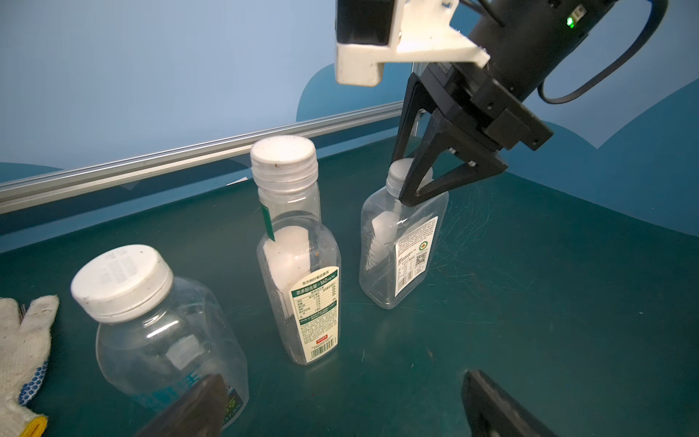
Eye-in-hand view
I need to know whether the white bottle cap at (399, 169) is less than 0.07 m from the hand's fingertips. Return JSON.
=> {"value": false}
